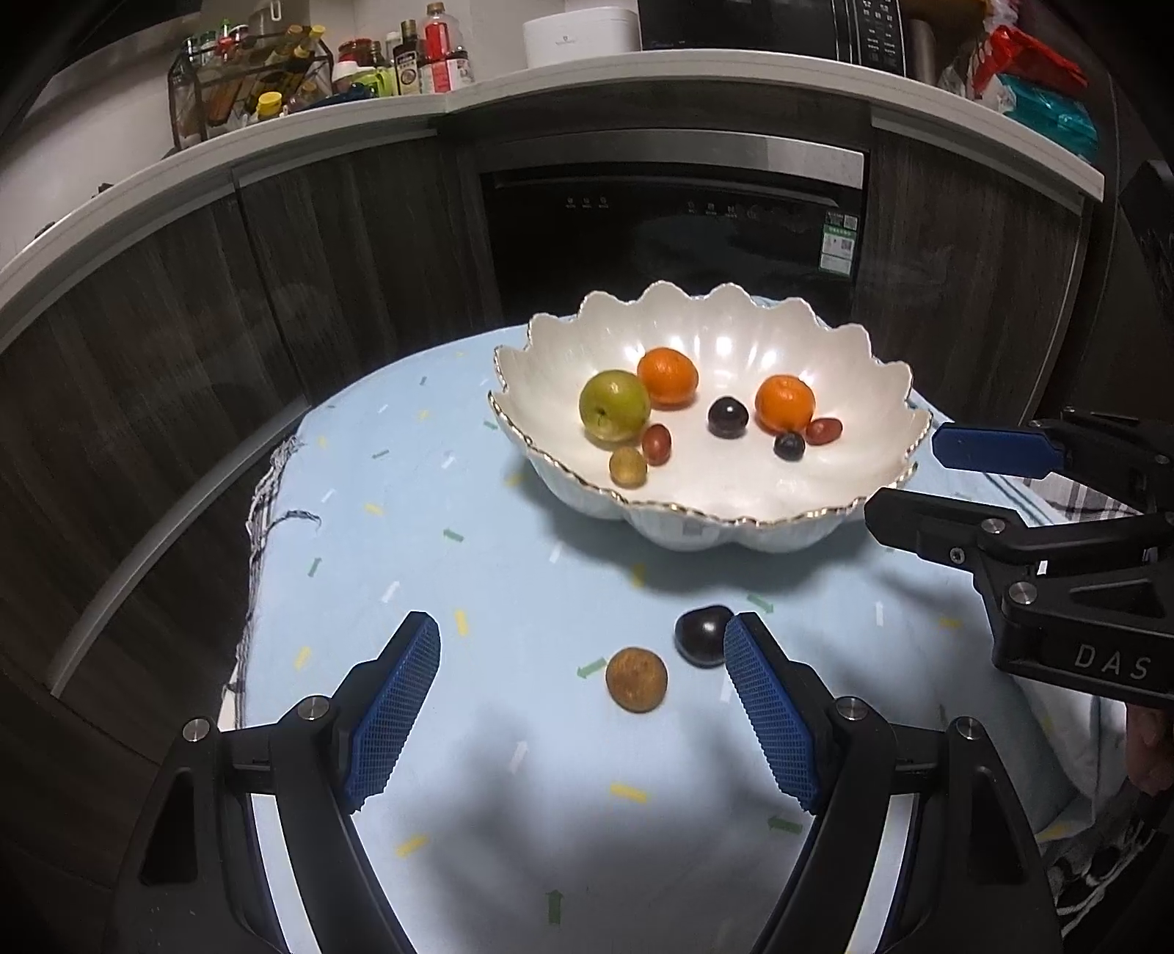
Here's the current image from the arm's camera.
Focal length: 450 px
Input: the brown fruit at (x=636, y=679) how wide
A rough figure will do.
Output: 26 millimeters
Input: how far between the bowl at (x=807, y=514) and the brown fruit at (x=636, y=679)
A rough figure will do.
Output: 95 millimeters
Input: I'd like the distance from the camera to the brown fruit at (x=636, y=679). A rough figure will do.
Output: 171 millimeters
